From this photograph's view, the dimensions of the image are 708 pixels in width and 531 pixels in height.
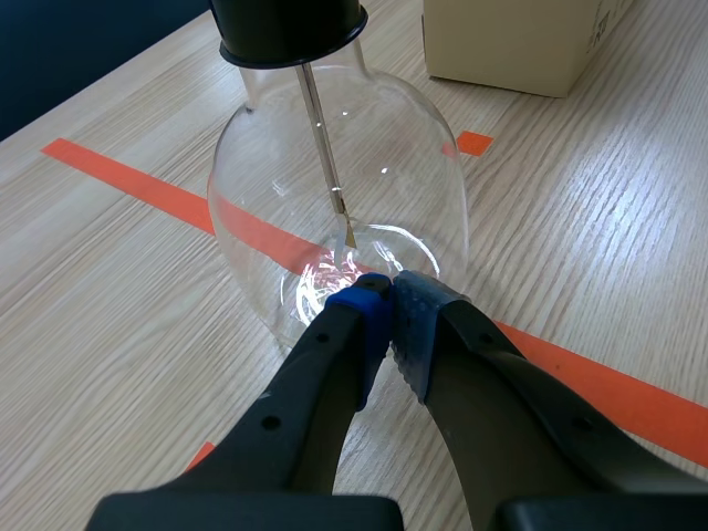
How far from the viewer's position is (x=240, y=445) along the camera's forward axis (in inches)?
2.50

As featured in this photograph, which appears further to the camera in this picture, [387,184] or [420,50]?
[420,50]

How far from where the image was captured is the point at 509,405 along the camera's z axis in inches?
3.00

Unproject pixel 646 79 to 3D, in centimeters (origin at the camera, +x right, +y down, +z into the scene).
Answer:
(17.2, -11.7, 25.6)

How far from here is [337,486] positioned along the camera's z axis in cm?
15.1

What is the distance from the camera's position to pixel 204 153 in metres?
0.300

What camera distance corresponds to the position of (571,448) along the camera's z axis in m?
0.062

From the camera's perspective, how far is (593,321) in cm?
16.9

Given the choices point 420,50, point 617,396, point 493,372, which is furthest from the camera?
point 420,50

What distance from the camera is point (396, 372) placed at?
0.565 ft

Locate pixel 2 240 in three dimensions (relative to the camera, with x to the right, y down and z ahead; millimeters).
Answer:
(-235, -23, 285)

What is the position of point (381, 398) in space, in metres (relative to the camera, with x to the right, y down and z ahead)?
(0.009, 0.048, 0.167)

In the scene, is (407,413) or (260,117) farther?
(407,413)

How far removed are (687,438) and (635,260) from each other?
0.244 feet

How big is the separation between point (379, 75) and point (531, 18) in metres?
0.168

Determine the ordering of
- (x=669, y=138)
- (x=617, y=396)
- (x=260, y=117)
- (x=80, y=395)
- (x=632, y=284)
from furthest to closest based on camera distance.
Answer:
(x=669, y=138) → (x=80, y=395) → (x=632, y=284) → (x=617, y=396) → (x=260, y=117)

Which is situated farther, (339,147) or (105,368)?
(105,368)

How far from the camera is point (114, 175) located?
306 mm

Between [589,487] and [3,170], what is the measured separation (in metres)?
0.441

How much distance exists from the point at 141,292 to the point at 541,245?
0.660 feet

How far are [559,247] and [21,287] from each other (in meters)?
0.293

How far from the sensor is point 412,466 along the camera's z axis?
15.0 centimetres
